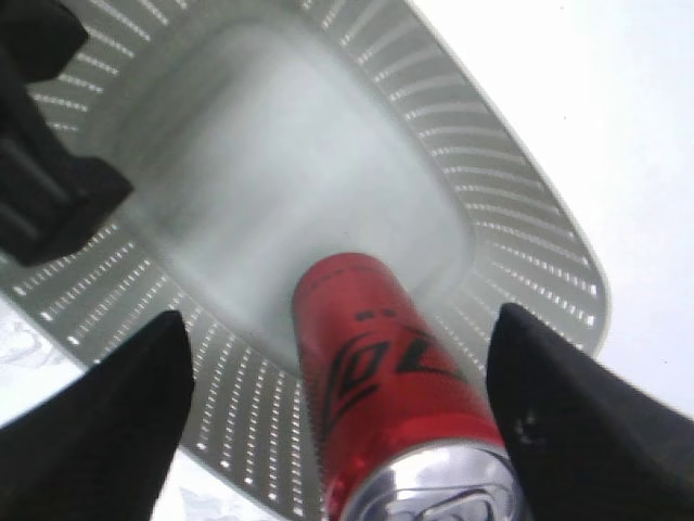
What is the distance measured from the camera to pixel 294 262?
10.80 inches

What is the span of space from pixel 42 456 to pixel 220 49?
22.1 centimetres

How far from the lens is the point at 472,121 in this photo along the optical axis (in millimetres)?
244

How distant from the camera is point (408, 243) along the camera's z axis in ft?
0.903

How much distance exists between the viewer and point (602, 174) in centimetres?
27.3

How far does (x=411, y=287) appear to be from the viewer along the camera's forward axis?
0.915ft

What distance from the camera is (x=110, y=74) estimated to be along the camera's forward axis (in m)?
0.244

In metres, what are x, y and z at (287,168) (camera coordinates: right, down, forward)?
(-0.031, -0.036, 0.266)

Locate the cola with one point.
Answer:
(380,375)

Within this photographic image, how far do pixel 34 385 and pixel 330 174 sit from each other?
19.0 centimetres

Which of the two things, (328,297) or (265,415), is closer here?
(328,297)

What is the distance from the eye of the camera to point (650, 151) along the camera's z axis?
272 mm

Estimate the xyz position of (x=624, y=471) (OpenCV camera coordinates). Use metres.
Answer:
(0.036, 0.030, 0.071)

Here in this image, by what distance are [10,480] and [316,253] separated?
214mm

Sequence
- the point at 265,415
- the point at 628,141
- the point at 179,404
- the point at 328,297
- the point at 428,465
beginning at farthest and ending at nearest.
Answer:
the point at 628,141 > the point at 265,415 > the point at 328,297 > the point at 428,465 > the point at 179,404

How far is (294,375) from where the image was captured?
0.275m

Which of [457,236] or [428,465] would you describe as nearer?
[428,465]

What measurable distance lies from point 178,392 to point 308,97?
181 millimetres
